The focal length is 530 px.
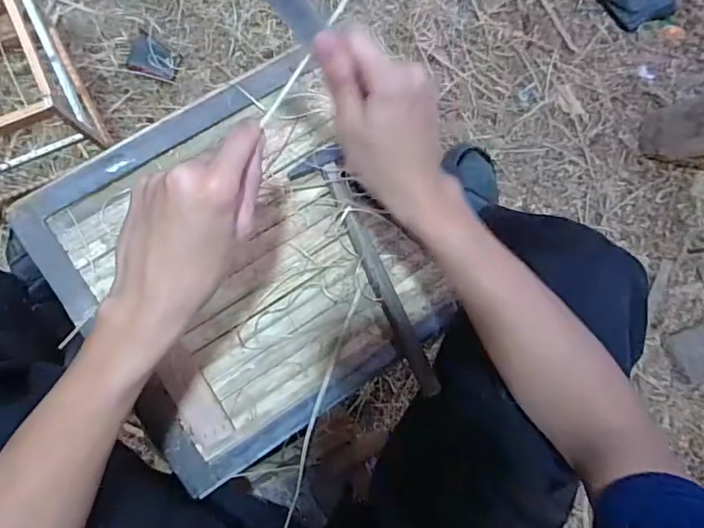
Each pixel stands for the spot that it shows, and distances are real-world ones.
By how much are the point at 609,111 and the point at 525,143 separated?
16.6 centimetres

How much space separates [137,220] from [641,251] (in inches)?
37.08

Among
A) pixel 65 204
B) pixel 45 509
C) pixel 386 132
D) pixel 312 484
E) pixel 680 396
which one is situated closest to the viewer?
pixel 45 509

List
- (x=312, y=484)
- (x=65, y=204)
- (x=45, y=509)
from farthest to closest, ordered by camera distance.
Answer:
1. (x=312, y=484)
2. (x=65, y=204)
3. (x=45, y=509)

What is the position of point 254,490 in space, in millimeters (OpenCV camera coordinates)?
(-111, 254, 587)

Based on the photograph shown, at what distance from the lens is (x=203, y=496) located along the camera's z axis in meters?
0.521

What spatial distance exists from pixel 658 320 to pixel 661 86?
1.397ft

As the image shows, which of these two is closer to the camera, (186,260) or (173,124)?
(186,260)

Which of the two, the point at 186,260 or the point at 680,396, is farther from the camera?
the point at 680,396

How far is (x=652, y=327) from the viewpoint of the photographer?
39.44 inches

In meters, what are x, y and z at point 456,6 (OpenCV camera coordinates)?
(0.185, -0.462, 0.970)

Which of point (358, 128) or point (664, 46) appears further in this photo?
point (664, 46)

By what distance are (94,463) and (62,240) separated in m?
0.270

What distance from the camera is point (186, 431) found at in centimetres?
51.0

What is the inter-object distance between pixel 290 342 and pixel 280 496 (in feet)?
0.601

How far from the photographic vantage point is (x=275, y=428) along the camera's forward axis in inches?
21.28

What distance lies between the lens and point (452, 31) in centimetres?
96.9

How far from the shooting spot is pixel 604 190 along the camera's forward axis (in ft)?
3.237

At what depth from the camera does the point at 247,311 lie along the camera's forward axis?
0.540m

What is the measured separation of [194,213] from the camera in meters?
0.300

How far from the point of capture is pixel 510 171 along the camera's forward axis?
0.979 metres

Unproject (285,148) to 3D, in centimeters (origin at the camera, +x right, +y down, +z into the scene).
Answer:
(-7.1, -12.2, 55.7)

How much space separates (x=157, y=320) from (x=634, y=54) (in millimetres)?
1045
